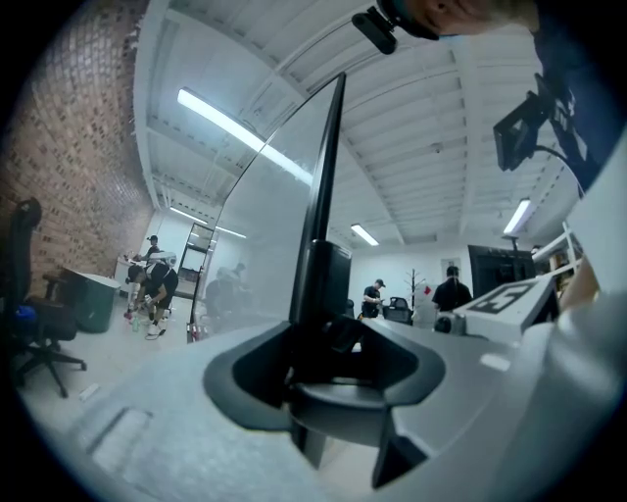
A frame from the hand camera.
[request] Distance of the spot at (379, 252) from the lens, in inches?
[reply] ~143 in
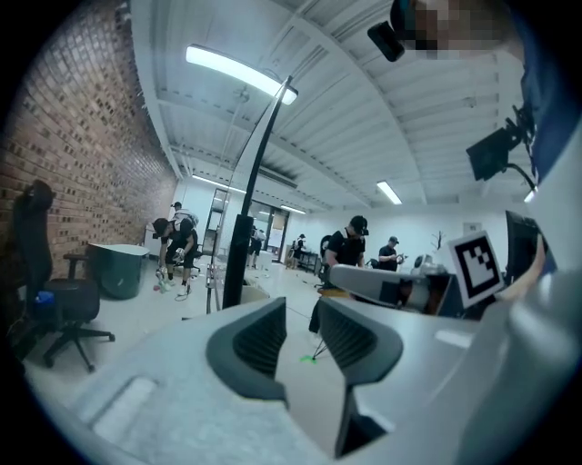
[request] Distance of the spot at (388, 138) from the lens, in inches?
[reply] ~56 in
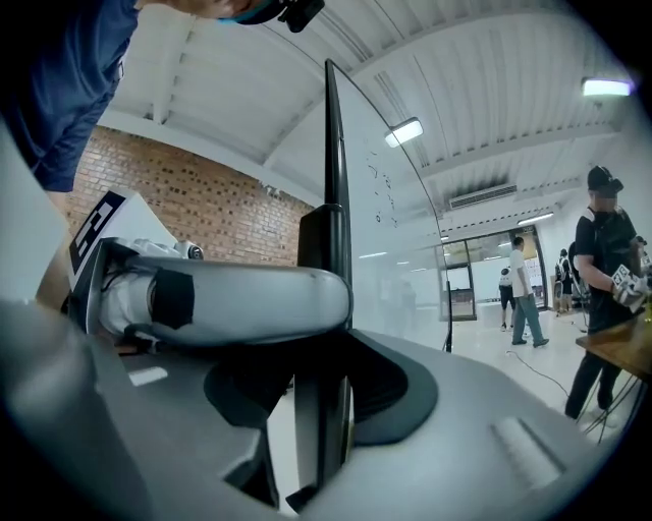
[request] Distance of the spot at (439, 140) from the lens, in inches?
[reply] ~51 in
